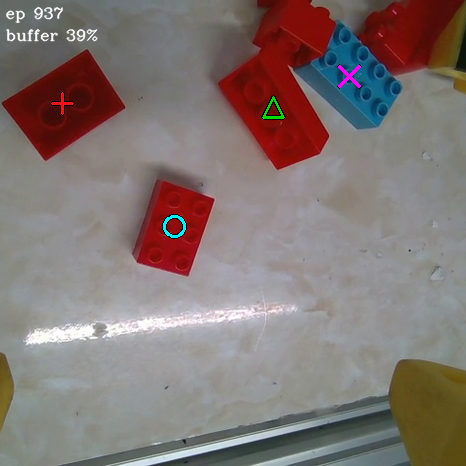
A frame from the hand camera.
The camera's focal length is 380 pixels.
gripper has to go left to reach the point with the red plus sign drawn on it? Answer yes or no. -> Yes.
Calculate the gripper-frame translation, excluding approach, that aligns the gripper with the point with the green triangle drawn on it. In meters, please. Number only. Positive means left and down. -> [-0.040, -0.043]
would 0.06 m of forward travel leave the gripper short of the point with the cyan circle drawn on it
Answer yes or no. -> Yes.
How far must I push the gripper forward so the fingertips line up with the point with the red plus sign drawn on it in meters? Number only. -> 0.122
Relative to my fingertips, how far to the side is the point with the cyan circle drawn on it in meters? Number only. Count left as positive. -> 0.015
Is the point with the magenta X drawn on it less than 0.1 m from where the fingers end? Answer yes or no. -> No.
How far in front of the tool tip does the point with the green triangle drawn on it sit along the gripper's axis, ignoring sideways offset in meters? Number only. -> 0.154
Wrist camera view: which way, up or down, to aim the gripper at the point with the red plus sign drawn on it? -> up
